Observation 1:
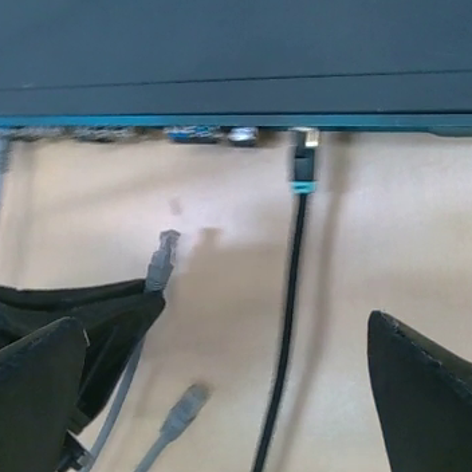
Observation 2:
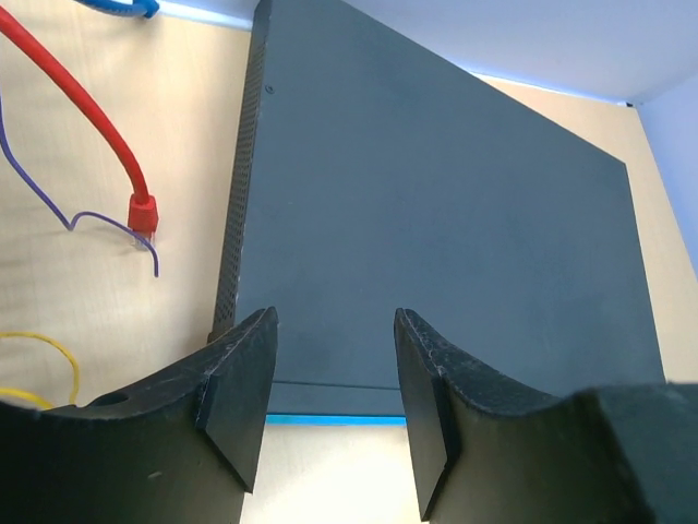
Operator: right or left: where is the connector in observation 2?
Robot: Left.
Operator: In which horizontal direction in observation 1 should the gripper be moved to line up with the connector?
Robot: Left.
